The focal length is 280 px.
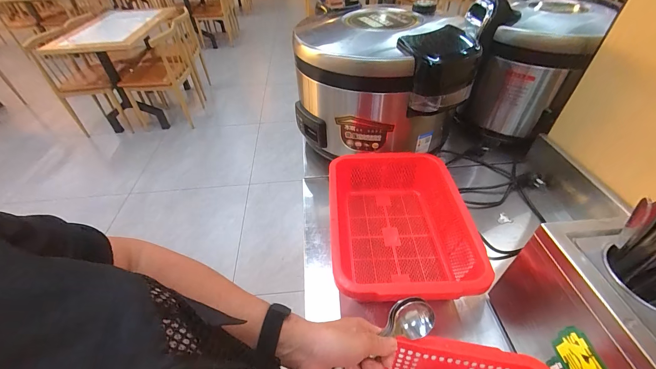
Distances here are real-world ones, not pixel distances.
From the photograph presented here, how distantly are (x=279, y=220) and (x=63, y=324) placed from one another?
5.206 ft

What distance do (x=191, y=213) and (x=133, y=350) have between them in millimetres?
1821

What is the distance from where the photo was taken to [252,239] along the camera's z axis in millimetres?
1563

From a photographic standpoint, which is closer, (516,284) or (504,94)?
(516,284)

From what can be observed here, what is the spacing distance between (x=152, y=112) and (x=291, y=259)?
194.6cm

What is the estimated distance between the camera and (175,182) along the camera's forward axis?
78.97 inches

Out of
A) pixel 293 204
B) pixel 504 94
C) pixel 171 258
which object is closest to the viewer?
pixel 171 258

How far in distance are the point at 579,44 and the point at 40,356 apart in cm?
93.9

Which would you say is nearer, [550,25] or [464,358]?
[464,358]

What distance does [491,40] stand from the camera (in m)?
0.713

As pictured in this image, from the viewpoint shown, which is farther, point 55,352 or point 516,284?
point 516,284

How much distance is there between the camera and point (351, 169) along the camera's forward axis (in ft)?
2.206

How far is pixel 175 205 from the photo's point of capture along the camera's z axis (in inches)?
74.19

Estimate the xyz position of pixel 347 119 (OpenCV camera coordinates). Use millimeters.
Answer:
(46, -151, 662)

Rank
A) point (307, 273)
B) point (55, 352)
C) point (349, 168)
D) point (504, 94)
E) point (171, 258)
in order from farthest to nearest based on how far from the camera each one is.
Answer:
1. point (504, 94)
2. point (349, 168)
3. point (307, 273)
4. point (171, 258)
5. point (55, 352)

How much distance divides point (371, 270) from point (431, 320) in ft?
0.682

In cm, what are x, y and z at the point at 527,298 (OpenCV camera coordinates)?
(35.0, 20.1, 50.0)

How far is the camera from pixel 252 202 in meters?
1.781

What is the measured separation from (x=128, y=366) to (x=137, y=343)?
0.56 inches

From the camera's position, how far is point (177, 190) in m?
1.953

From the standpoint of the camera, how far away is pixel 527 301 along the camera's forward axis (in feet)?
1.643

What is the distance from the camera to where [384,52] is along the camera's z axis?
79.0 centimetres

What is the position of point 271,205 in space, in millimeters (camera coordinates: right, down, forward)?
(-357, 131, 1814)
